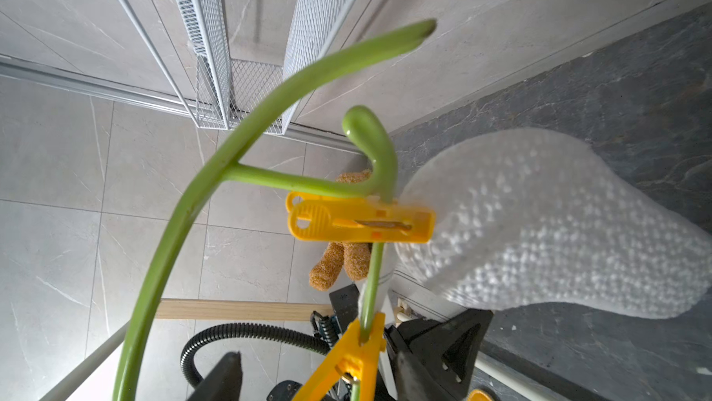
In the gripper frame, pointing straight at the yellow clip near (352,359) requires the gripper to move down.
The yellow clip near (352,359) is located 1.4 inches from the end effector's fingertips.
